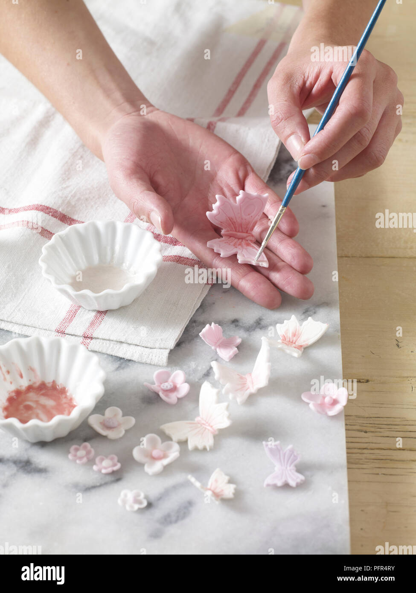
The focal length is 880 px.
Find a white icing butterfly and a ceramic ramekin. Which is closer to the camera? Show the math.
White icing butterfly: pixel (202, 422), depth ≈ 47.9 cm
Ceramic ramekin: pixel (101, 252), depth ≈ 55.7 cm
Compare the depths: 47.9 < 55.7
Closer to the camera: white icing butterfly
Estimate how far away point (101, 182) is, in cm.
61.6
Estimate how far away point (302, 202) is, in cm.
61.6
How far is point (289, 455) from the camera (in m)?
0.464
